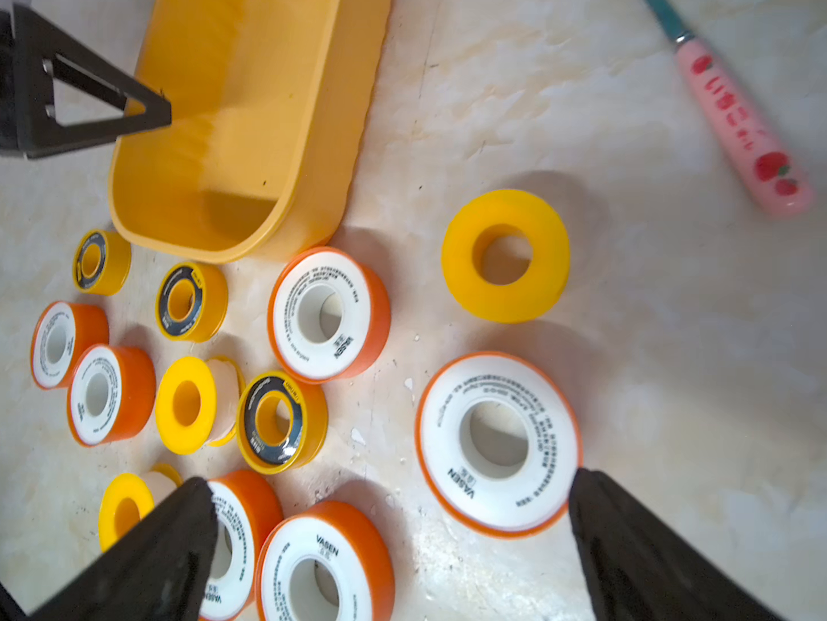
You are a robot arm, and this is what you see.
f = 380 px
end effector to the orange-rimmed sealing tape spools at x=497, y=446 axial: 7 centimetres.
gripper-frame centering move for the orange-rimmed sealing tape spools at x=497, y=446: 5 centimetres to the right and 7 centimetres down.
